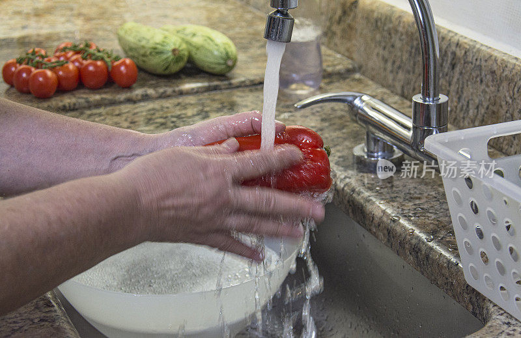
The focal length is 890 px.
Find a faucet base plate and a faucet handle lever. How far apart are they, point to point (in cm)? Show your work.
Faucet base plate: at (373, 161), depth ≈ 95.6 cm
Faucet handle lever: at (329, 99), depth ≈ 95.5 cm
Difference in the image plane ≈ 8.2 cm
Depth difference = 95.6 - 95.5 = 0.1 cm
Distance = √(difference in the image plane² + depth difference²) = √(8.2² + 0.1²) = 8.2 cm
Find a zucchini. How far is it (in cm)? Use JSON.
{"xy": [206, 47], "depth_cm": 119.4}
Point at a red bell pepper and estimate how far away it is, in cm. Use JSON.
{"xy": [300, 171], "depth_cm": 78.6}
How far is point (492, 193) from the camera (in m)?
0.69
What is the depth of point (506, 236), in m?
0.70
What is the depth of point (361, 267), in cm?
93.6
